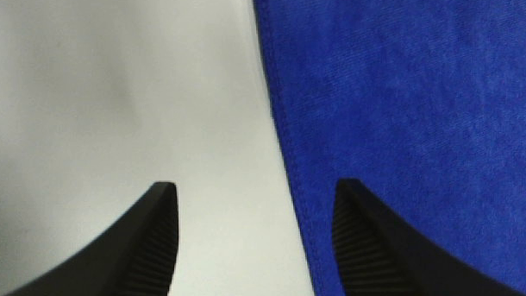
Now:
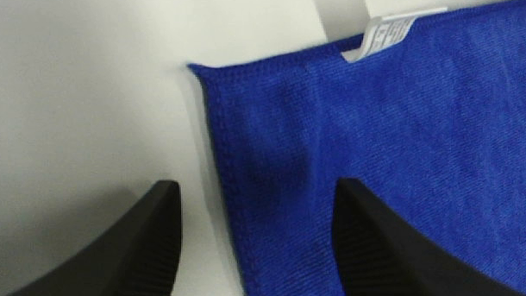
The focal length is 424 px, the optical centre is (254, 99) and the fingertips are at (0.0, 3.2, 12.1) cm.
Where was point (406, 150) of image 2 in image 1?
[410, 15]
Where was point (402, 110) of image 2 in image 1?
out of view
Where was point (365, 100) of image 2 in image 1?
out of view
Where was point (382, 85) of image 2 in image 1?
out of view
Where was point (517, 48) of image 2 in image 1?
out of view
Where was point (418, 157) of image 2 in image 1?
[420, 22]
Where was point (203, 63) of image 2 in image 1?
out of view
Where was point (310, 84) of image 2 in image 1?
out of view
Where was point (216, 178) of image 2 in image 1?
[255, 15]
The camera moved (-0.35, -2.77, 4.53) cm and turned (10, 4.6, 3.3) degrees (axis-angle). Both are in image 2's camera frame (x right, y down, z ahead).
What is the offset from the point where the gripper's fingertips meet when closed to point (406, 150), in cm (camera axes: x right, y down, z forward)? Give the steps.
Match in image 1: (410, 15)
Lens distortion: small
With the camera's turn undone = (410, 15) rotated by (-10, -4.6, -3.3) degrees = (367, 84)
Parallax in y = 84 - 150 = -66 px
Pixels from centre = 84 - 99 = -15 px
Depth = (focal length · move down - pixels from centre · move ahead) / parallax = (424 · (-2.77) - (-15) · 4.53) / (-66) = (-1174.48 - (-67.95)) / (-66) = -1106.53 / (-66) = 16.8 cm
Right of the camera = (x - centre x) · depth / focal length = (406 - 254) · 16.8 / 424 = 6.0 cm
Down from the camera = (y - centre y) · depth / focal length = (150 - 99) · 16.8 / 424 = 2.0 cm
Offset = (right, down, depth) - fingertips = (6.0, 2.0, 16.8) - (0.0, 3.2, 12.1) = (6.0, -1.2, 4.7) cm
If I closed now, would that point be between the fingertips? no
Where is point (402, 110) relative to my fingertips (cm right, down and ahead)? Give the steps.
Match in image 1: out of view, so can't triangulate
Depth ≈ 17.1 cm
Right of the camera = (x - centre x) · depth / focal length = (402 - 254) · 17.1 / 424 = 6.0 cm
Down from the camera = (y - centre y) · depth / focal length = (110 - 99) · 17.1 / 424 = 0.4 cm
Offset = (right, down, depth) - fingertips = (6.0, 0.4, 17.1) - (0.0, 3.2, 12.1) = (6.0, -2.8, 5.0) cm
If I closed now, would that point be between the fingertips? no
